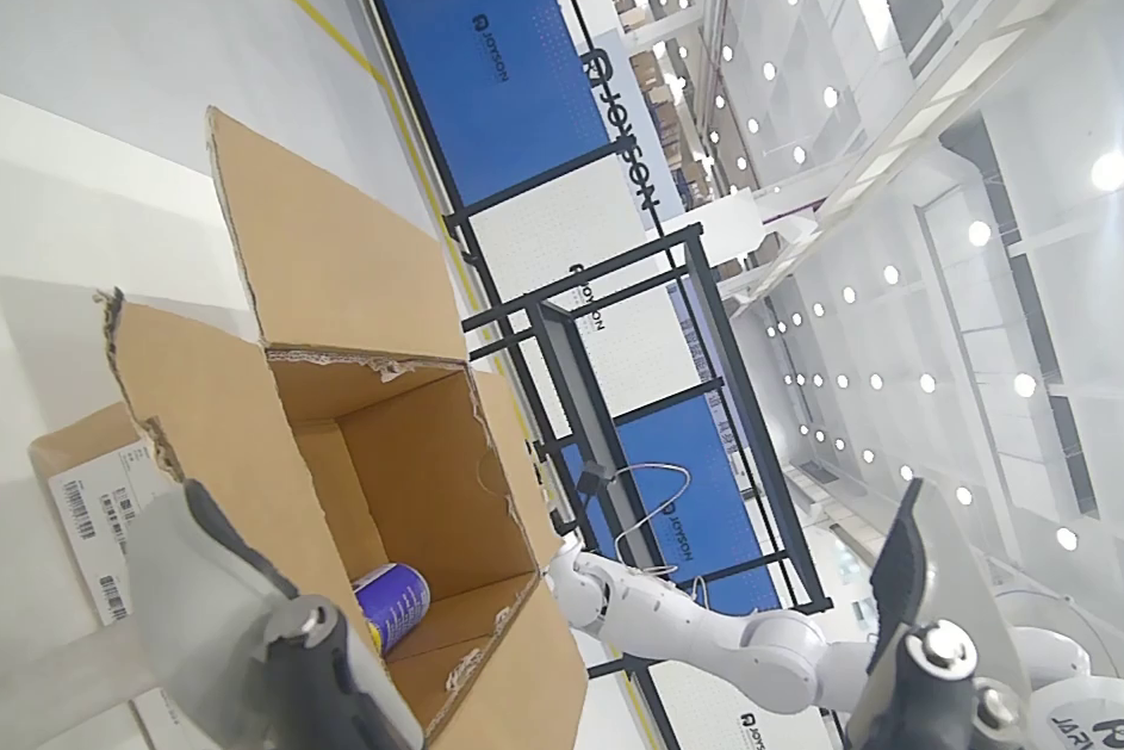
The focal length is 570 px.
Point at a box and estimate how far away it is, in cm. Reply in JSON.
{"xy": [399, 491], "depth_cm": 59.1}
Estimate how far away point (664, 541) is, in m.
3.449
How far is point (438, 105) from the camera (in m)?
3.096
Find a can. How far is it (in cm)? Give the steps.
Pixel: (395, 600)
Edge pixels: (380, 566), (409, 632)
Apparent size = sqrt((409 - 380)**2 + (632 - 566)**2) = 72 px
Actual size ~ 6.2 cm
Distance = focal length * actual size / apparent size = 570 * 6.2 / 72 = 49.1 cm
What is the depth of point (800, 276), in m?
6.285
